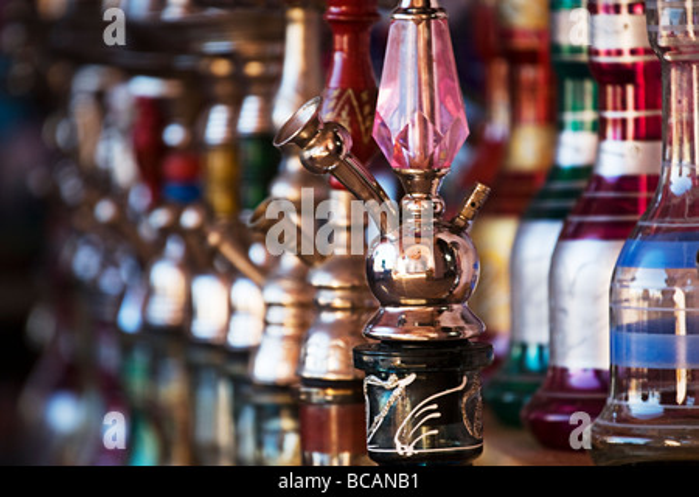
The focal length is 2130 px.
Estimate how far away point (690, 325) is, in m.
0.927
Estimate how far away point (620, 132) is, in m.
1.050
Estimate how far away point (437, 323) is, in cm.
94.9
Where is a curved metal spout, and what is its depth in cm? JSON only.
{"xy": [336, 160], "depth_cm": 98.4}
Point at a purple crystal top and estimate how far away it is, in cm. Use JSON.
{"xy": [420, 95], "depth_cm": 95.5}
